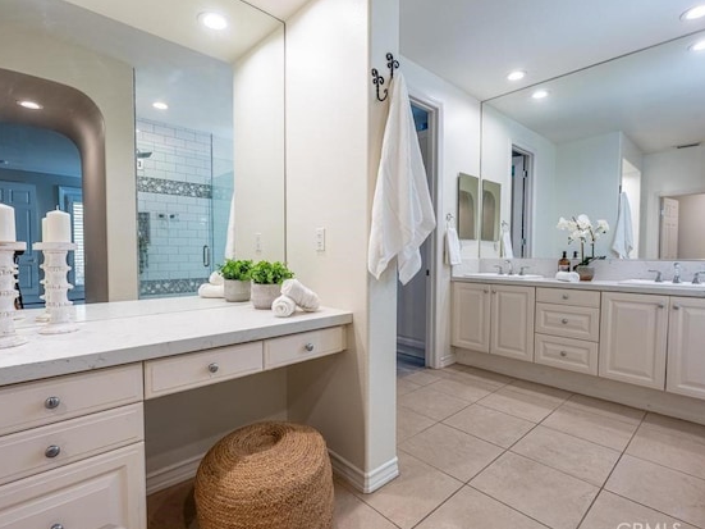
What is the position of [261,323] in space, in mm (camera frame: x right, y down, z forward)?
(-370, 240, 1417)

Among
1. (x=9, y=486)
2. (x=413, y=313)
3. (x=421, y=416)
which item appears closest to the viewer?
(x=9, y=486)

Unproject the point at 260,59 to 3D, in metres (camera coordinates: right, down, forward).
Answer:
(-0.55, -1.22, 2.09)

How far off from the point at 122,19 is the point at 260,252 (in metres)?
1.32

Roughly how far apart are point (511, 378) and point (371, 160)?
2.52 m

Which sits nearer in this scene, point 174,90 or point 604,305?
point 174,90

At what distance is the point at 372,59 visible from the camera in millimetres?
1543

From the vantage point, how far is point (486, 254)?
12.2 ft

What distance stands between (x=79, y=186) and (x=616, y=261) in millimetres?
3672

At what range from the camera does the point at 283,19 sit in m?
2.01

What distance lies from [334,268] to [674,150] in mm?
2876

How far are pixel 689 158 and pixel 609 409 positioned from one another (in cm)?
197

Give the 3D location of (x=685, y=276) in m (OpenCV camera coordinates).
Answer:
(2.48, 0.09, 2.59)

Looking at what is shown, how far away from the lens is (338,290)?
174cm

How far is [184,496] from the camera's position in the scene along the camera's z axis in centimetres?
159

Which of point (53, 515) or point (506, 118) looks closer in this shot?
point (53, 515)

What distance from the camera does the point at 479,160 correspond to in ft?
11.9

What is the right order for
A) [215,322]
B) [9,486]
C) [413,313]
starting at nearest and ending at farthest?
1. [9,486]
2. [215,322]
3. [413,313]

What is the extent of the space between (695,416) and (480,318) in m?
1.51

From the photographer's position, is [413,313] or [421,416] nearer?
[421,416]

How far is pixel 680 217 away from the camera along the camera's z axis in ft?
8.64

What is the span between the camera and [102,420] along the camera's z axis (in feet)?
3.26

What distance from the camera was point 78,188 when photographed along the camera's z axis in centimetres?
149
